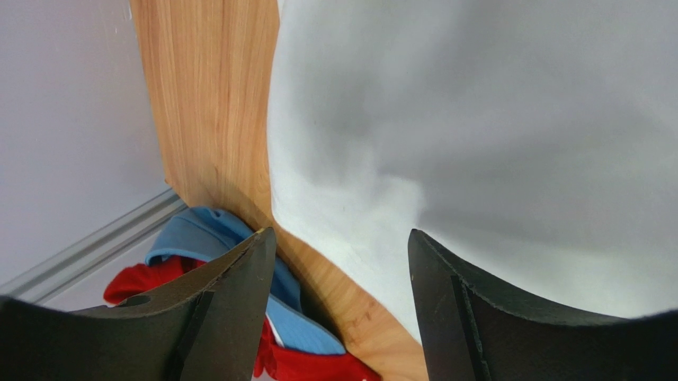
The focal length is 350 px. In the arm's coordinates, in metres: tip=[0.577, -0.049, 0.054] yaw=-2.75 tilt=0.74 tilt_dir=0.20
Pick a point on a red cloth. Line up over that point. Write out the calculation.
Red cloth: at (290, 365)
Going straight down, the gripper lands at: (385, 200)
Error right in the picture ~ -0.054 m
Error up in the picture ~ -0.221 m
Picture right, in the arm's axes = (cos(yaw), sin(yaw)) = (cos(-2.75), sin(-2.75)) = (-0.924, -0.382)
Picture up, in the arm's axes = (-sin(yaw), cos(yaw)) = (0.382, -0.924)
Move = error right * picture right + error up * picture up = -0.054 * (-0.924, -0.382) + (-0.221) * (0.382, -0.924) = (-0.035, 0.225) m
New position = tip + move = (0.577, -0.049) + (-0.035, 0.225) = (0.542, 0.176) m
Length of the move = sqrt((-0.035)**2 + 0.225**2) = 0.228 m
Already lined up (within 0.02 m)? 0.228 >= 0.02, so no
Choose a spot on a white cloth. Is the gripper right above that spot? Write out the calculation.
White cloth: at (474, 114)
Going straight down, the gripper lands at: (385, 200)
Error right in the picture ~ 0.030 m
Error up in the picture ~ 0.059 m
Picture right, in the arm's axes = (cos(yaw), sin(yaw)) = (cos(-2.75), sin(-2.75)) = (-0.924, -0.382)
Picture up, in the arm's axes = (-sin(yaw), cos(yaw)) = (0.382, -0.924)
Move = error right * picture right + error up * picture up = 0.030 * (-0.924, -0.382) + 0.059 * (0.382, -0.924) = (-0.005, -0.066) m
New position = tip + move = (0.577, -0.049) + (-0.005, -0.066) = (0.572, -0.115) m
Length of the move = sqrt((-0.005)**2 + (-0.066)**2) = 0.066 m
Lined up (within 0.02 m)? 0.066 >= 0.02, so no
